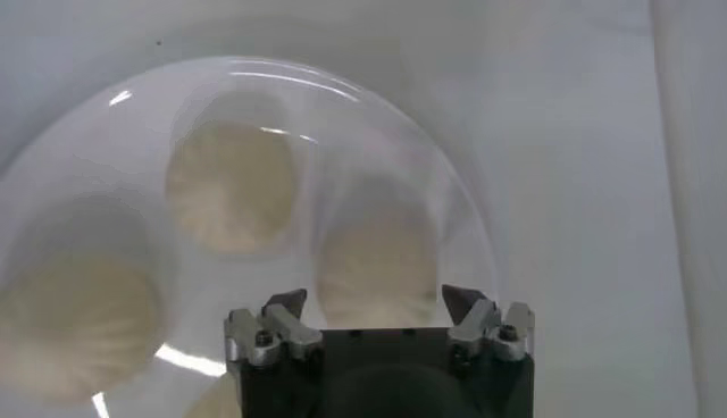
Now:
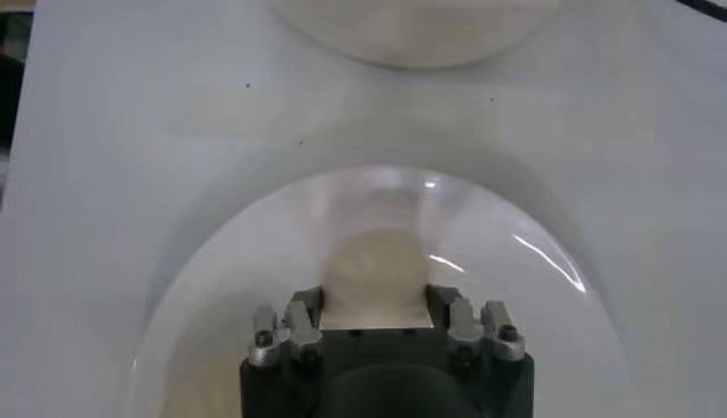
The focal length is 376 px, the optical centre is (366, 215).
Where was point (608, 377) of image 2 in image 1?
[480, 261]
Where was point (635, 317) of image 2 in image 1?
[515, 208]
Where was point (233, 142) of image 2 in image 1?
[81, 41]
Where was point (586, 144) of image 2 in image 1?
[467, 38]
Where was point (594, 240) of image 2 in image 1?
[475, 134]
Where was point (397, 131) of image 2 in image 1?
[265, 27]
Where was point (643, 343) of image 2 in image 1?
[522, 233]
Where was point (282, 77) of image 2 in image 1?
out of view
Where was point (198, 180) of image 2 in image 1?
[42, 82]
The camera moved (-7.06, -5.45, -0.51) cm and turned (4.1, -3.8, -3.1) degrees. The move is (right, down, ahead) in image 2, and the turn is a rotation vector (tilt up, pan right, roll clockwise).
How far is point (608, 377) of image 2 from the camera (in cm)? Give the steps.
Same point in image 1: (480, 261)
Lens distortion: small
With the camera's turn undone = (480, 261) rotated by (-4.1, 3.8, 3.1) degrees = (506, 297)
Disparity in x = 506 - 608 = -102 px
Pixels from centre = 506 - 366 = 140 px
Depth = (focal length * move right - pixels from centre * move ahead) / disparity = (376 * (-7.06) - 140 * (-0.51)) / (-102) = (-2654.56 - (-71.4)) / (-102) = -2583.16 / (-102) = 25.3 cm
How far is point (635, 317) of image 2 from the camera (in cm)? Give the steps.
Same point in image 1: (515, 208)
Lens distortion: small
With the camera's turn undone = (515, 208) rotated by (-4.1, 3.8, 3.1) degrees = (544, 244)
Disparity in x = 544 - 635 = -91 px
Pixels from centre = 544 - 366 = 178 px
Depth = (focal length * move right - pixels from centre * move ahead) / disparity = (376 * (-7.06) - 178 * (-0.51)) / (-91) = (-2654.56 - (-90.78)) / (-91) = -2563.78 / (-91) = 28.2 cm
